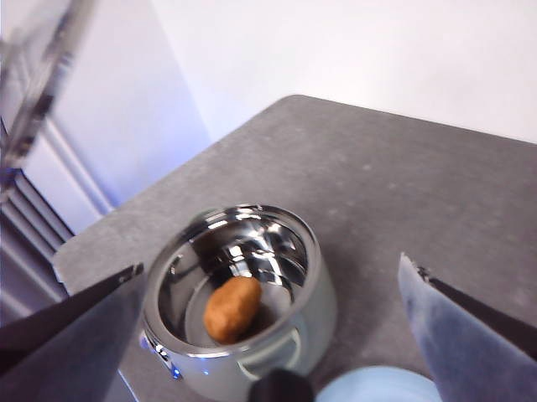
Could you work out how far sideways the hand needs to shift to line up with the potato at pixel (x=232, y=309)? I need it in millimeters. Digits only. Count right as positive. -53
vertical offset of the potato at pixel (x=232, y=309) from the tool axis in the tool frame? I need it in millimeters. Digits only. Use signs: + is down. 230
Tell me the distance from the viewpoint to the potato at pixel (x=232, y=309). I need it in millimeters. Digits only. 479
